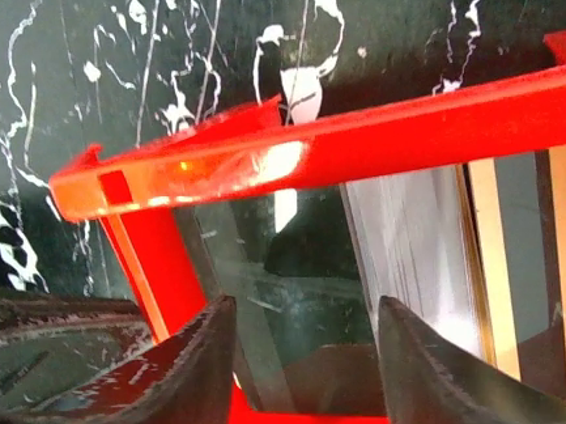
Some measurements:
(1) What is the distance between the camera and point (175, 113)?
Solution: The depth is 7.2 inches.
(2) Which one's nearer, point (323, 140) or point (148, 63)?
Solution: Going with point (323, 140).
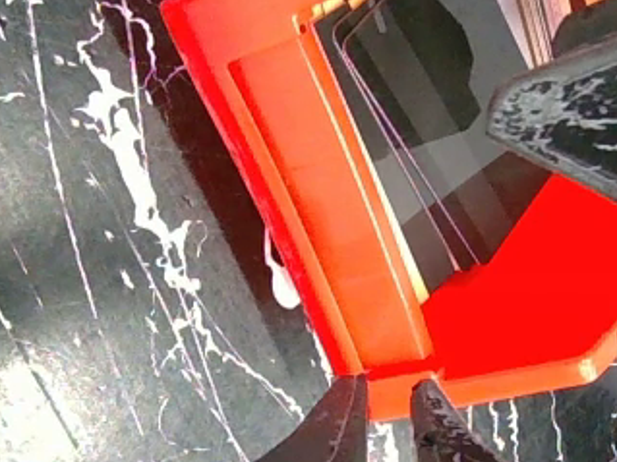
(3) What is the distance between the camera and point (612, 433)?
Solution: The depth is 13.6 inches.
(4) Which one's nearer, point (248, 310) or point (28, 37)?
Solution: Going with point (28, 37).
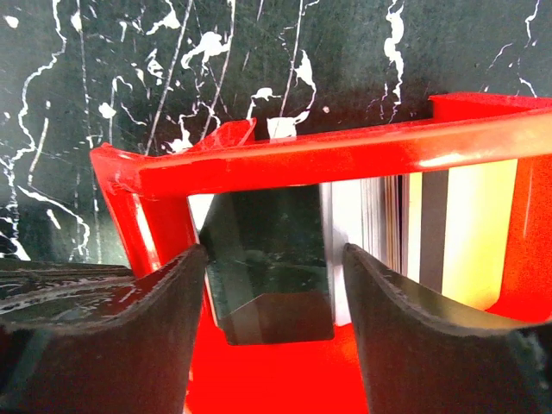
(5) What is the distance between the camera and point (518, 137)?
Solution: The depth is 3.0 inches.
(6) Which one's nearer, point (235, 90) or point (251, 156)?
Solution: Going with point (251, 156).
